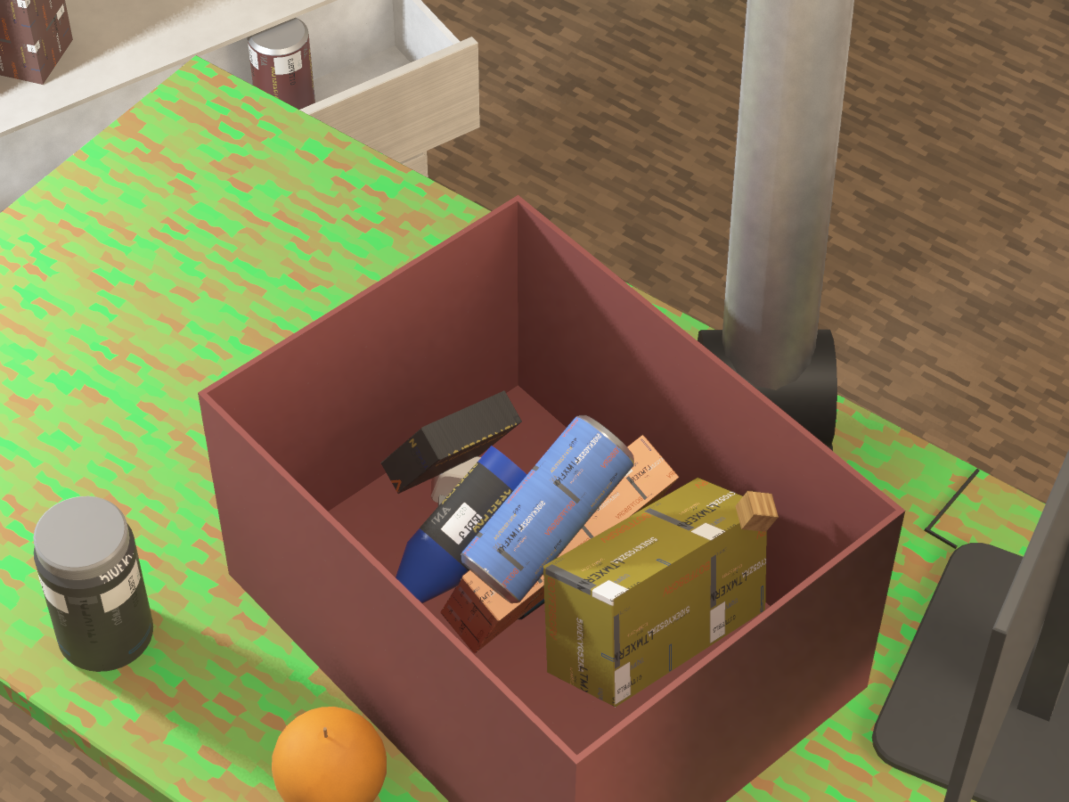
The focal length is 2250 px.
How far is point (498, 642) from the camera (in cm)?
171.6
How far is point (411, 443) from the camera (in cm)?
168.5
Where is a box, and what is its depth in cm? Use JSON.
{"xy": [451, 441], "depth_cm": 167.6}
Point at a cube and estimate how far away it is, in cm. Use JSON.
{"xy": [756, 511], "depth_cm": 158.0}
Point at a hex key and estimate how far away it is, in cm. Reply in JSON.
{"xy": [946, 508], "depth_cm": 180.1}
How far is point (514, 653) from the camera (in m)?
1.710
